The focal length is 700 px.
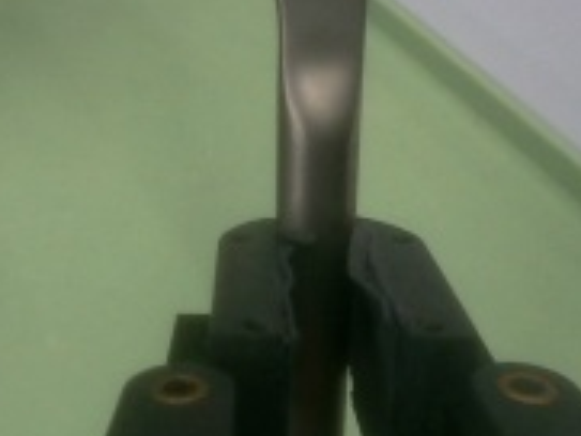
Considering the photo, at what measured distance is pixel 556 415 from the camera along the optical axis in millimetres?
65

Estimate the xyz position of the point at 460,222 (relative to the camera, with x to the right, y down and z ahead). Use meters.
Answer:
(0.050, 0.001, 0.210)

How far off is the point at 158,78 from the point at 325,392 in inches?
8.16

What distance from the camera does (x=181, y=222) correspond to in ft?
0.784

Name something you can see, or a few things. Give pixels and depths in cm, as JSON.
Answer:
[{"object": "knife", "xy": [319, 36], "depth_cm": 7.7}, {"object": "tray", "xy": [20, 165], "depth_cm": 27.3}]

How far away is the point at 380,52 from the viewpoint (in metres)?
0.248

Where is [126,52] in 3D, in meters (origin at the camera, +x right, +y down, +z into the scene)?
(-0.068, -0.068, 0.285)

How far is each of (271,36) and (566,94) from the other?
0.108 meters

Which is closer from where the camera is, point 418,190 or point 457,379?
point 457,379

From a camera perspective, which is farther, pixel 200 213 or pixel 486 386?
pixel 200 213

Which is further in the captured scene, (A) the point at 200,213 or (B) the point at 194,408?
(A) the point at 200,213

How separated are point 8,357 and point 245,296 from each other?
0.609 feet

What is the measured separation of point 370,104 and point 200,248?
7.5cm

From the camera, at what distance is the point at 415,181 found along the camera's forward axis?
0.221 m

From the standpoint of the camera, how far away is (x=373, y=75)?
24.4 centimetres

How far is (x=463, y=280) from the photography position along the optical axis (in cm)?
20.2

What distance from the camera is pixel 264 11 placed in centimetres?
27.4

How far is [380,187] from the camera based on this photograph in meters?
0.224
